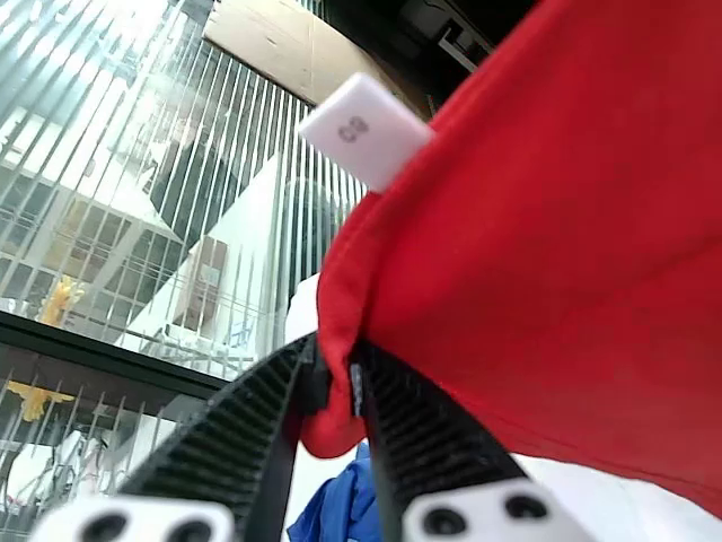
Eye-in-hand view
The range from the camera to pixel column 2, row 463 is 686 millimeters.
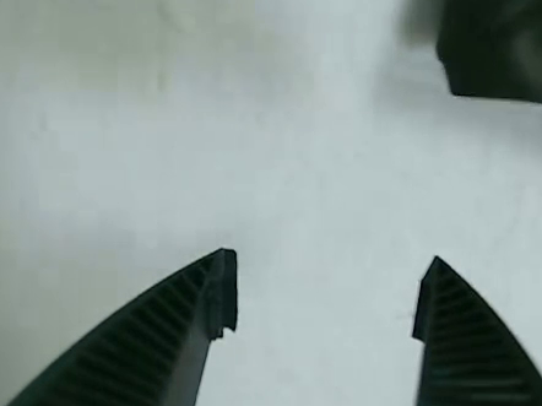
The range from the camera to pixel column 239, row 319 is 199 millimeters.
